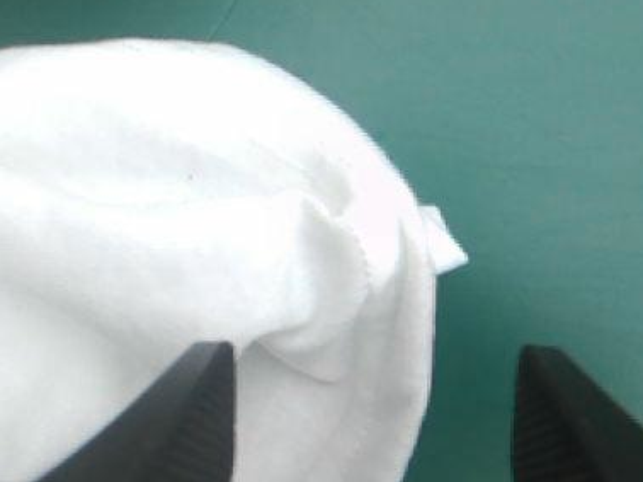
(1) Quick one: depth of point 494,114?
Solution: Roughly 17.2cm
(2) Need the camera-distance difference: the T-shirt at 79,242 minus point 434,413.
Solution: Roughly -3.4cm
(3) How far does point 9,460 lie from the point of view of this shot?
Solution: Roughly 15.2cm
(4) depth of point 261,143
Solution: Roughly 15.2cm
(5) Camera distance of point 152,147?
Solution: Roughly 15.3cm
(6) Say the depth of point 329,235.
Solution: Roughly 14.5cm
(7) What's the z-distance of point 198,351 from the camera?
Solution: Roughly 11.6cm
